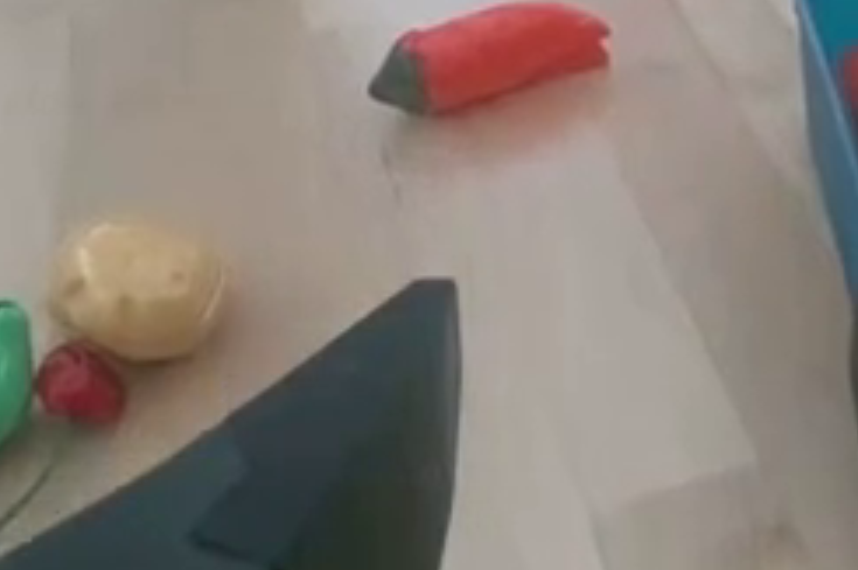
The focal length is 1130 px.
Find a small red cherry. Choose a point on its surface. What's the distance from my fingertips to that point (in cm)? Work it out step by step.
Where the fingertips would meet: at (668, 348), depth ≈ 10.9 cm
Small red cherry: at (78, 382), depth ≈ 31.0 cm
Ahead = object depth - fingertip depth = 31.0 - 10.9 = 20.1 cm
Right of the fingertips ≈ -14.3 cm
Down from the fingertips ≈ 4.4 cm
Distance = √(ahead² + right² + down²) = √(20.1² + (-14.3)² + 4.4²) = 25.1 cm
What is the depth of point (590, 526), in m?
0.285
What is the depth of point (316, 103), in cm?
42.3
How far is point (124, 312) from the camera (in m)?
0.315
